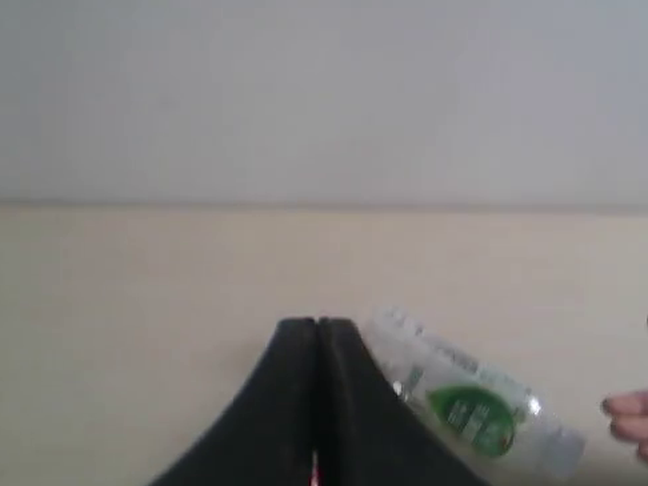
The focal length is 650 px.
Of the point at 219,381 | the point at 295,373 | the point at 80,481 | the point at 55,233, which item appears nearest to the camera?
the point at 295,373

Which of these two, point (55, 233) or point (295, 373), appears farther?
point (55, 233)

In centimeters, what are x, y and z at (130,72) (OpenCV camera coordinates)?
(-17.0, -14.9, 56.5)

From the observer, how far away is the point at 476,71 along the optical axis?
0.68 m

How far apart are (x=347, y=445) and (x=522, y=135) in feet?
2.39

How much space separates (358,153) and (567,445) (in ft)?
1.17

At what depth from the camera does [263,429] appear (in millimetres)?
81

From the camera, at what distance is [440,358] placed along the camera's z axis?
503 mm

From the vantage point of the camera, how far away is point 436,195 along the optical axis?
2.569ft

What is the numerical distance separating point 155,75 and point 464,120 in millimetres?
337

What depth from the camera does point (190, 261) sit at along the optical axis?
61.2 cm

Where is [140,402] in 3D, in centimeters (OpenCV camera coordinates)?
(-13.1, 11.4, 48.1)

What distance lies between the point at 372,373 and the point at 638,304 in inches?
28.21

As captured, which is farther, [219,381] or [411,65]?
[411,65]

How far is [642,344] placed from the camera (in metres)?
0.67

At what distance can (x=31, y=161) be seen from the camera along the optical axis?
598 mm

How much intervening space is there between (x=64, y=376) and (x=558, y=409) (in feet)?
1.30

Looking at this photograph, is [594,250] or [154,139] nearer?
[154,139]

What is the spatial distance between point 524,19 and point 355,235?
0.28 meters

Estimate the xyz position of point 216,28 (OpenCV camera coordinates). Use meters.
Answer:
(-0.094, -0.188, 0.562)

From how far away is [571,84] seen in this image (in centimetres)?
72.4

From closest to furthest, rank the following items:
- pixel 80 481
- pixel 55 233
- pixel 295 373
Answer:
pixel 295 373 < pixel 80 481 < pixel 55 233

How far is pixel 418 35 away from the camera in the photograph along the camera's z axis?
627 mm
